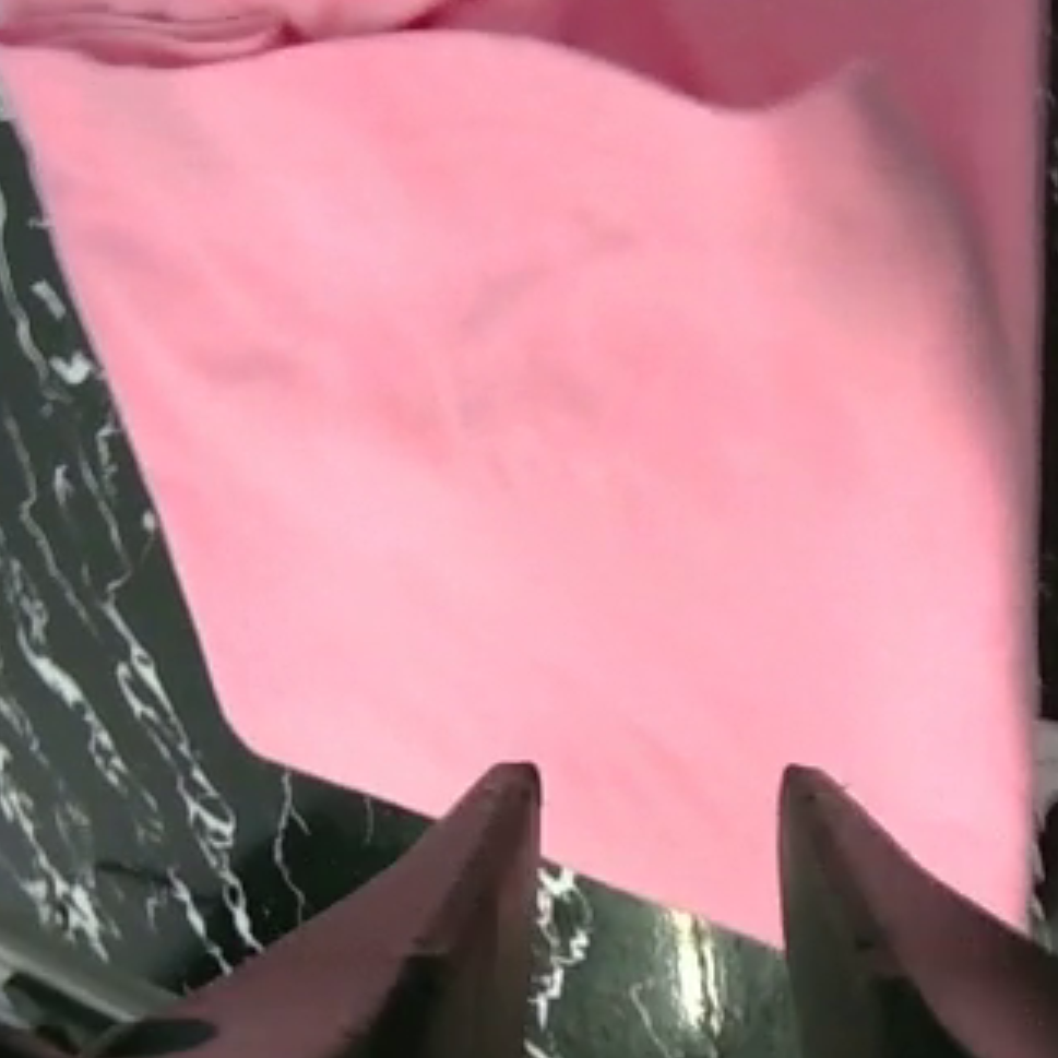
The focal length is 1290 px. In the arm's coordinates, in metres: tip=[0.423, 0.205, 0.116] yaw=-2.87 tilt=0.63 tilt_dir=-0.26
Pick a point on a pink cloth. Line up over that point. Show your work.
Pink cloth: at (568, 335)
Going straight down, the gripper lands at: (961, 477)
Error right in the picture ≈ -0.075 m
Error up in the picture ≈ 0.015 m
Picture right, in the arm's axes = (cos(yaw), sin(yaw)) = (cos(-2.87), sin(-2.87)) = (-0.963, -0.268)
Picture up, in the arm's axes = (-sin(yaw), cos(yaw)) = (0.268, -0.963)
Move = error right × picture right + error up × picture up = -0.075 × (-0.963, -0.268) + 0.015 × (0.268, -0.963) = (0.076, 0.006) m
New position = tip + move = (0.423, 0.205) + (0.076, 0.006) = (0.499, 0.211) m
Length of the move = √(0.076² + 0.006²) = 0.076 m
Lined up before the move (within 0.02 m)? 0.076 ≥ 0.02, so no
